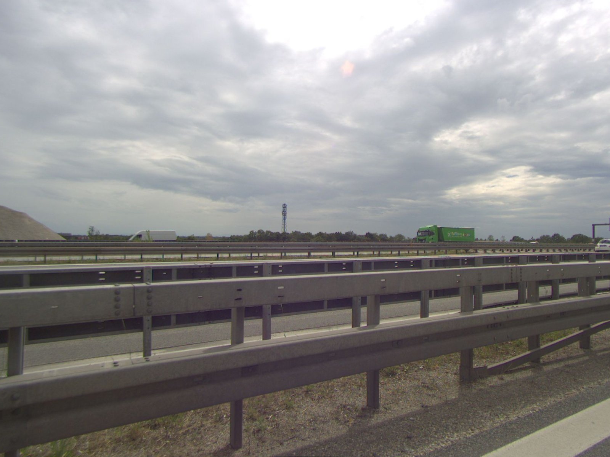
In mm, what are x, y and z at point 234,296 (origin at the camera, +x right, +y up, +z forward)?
(-1638, -1505, 8688)

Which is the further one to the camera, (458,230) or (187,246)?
(458,230)

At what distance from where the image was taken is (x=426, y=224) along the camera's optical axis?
213ft

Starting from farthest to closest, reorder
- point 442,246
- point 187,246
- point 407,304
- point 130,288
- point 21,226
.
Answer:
point 21,226 > point 442,246 > point 187,246 > point 407,304 > point 130,288

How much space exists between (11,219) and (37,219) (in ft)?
15.3

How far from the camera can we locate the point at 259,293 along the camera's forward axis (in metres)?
9.34

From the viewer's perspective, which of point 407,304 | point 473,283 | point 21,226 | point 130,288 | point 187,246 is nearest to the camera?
point 130,288

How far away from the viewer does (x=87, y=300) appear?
7.91 metres

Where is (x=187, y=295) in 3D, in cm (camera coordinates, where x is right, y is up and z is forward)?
(-269, -148, 857)

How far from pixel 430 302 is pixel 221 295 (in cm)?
471

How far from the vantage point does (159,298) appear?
8.22m

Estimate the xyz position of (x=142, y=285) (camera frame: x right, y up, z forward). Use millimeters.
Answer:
(-1646, -560, 3809)

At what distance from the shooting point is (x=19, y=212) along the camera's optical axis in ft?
224

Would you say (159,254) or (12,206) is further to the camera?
(12,206)

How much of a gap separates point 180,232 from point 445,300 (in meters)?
41.6

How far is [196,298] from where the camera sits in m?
8.27

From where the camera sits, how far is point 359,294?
3209 mm

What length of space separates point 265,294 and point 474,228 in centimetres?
7054

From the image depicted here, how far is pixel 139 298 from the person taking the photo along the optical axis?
26.8ft

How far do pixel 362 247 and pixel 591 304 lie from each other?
21.1 metres

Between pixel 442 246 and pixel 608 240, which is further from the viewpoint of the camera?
pixel 608 240

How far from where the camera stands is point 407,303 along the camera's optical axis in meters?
8.12

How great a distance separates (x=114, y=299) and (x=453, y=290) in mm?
6824
